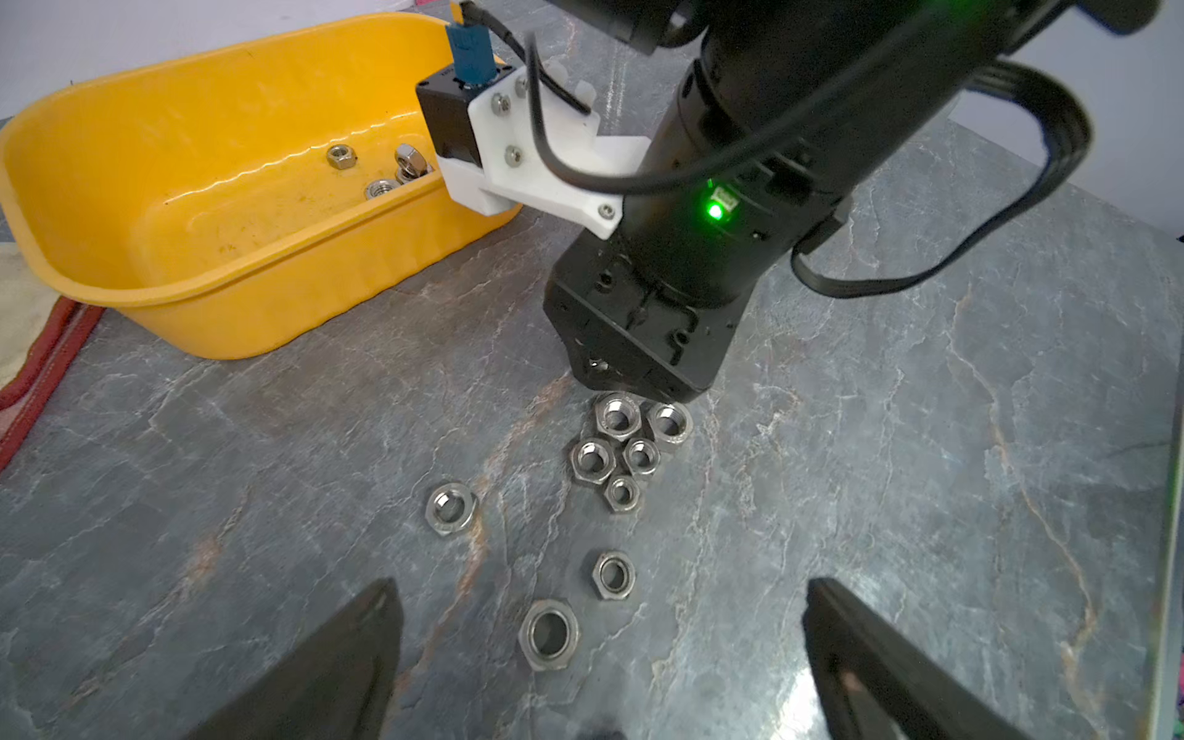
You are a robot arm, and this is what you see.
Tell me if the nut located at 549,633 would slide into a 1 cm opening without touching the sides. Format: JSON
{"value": false}

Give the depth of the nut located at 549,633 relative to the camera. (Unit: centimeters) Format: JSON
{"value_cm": 17.9}

